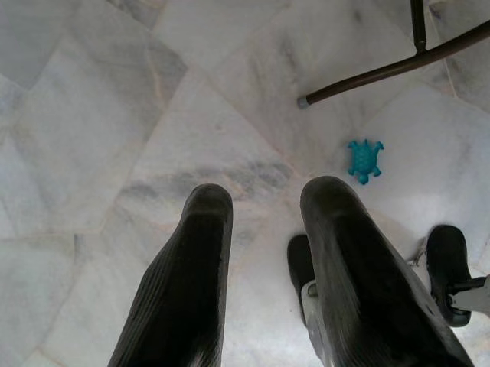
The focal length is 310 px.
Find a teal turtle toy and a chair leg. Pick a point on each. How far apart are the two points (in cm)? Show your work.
Teal turtle toy: at (364, 159), depth ≈ 61.6 cm
Chair leg: at (382, 73), depth ≈ 49.4 cm
Gap in the image plane ≈ 13.0 cm
Depth gap = 61.6 - 49.4 = 12.2 cm
Total distance = √(gap in the image plane² + depth gap²) = √(13.0² + 12.2²) = 17.8 cm
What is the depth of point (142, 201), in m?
0.668
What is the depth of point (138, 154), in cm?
67.4
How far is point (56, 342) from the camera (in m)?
0.665
